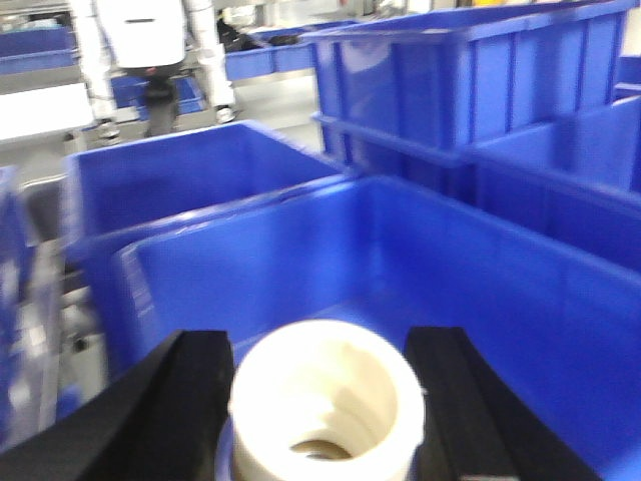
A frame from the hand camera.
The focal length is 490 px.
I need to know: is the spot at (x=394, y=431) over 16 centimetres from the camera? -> No
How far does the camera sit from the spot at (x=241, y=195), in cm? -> 99.4 centimetres
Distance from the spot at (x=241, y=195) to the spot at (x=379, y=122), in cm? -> 33.5 centimetres
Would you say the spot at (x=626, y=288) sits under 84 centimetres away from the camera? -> Yes
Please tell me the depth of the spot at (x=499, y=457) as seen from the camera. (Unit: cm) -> 7.3 centimetres
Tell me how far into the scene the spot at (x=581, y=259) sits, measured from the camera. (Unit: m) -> 0.385 metres
